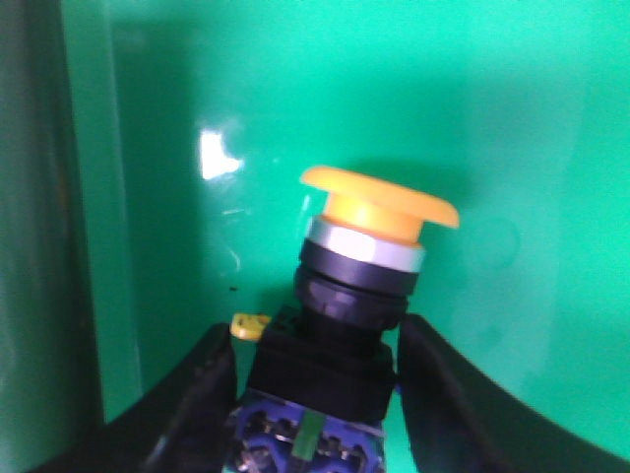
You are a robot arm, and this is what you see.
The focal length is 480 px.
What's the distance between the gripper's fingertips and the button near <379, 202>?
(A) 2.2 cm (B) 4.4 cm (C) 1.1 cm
B
